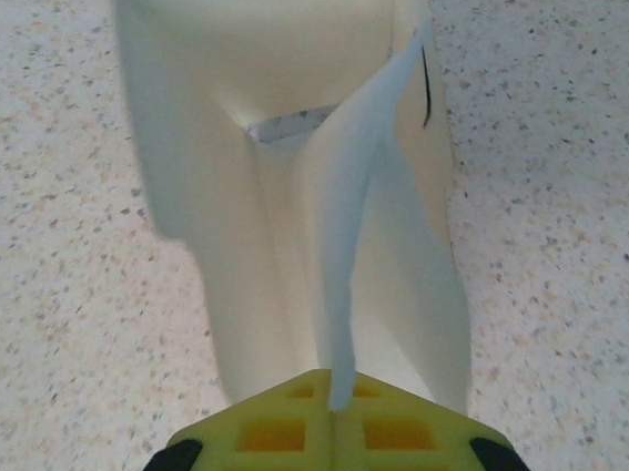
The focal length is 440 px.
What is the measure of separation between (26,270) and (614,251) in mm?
244

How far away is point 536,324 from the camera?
0.169 metres

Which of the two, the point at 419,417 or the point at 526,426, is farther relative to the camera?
the point at 526,426

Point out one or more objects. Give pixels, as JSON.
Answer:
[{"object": "open filter pack", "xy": [210, 172]}, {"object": "coffee filter", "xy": [354, 227]}]

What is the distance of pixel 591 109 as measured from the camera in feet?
0.560

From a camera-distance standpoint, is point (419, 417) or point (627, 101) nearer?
point (419, 417)

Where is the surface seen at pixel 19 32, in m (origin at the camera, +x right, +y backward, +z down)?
(-0.130, -0.193, -0.090)

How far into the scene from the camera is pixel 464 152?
0.174 meters

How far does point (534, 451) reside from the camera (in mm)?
167

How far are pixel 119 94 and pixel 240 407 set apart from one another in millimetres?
162

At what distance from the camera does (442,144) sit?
0.575 ft

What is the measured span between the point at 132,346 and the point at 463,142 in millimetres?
160

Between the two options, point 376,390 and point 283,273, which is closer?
point 376,390

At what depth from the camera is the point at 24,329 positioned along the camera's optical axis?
18.7 cm

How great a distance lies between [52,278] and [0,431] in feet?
0.222

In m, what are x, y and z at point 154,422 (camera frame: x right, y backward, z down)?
(-0.066, -0.181, 0.077)

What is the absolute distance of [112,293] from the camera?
184mm

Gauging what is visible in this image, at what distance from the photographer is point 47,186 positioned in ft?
0.620
